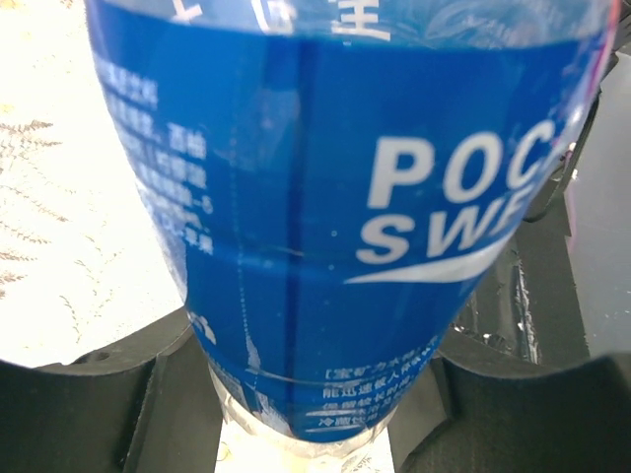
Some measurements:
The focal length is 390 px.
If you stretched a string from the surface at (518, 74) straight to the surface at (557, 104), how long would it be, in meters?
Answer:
Approximately 0.008 meters.
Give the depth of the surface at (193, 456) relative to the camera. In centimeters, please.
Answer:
About 9.3 centimeters.
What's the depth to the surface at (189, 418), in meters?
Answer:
0.089 meters from the camera.
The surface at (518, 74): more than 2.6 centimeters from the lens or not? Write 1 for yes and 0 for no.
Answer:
1
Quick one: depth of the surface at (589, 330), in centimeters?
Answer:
The depth is 31.9 centimeters.
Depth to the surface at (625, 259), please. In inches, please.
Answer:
The surface at (625, 259) sits about 14.4 inches away.
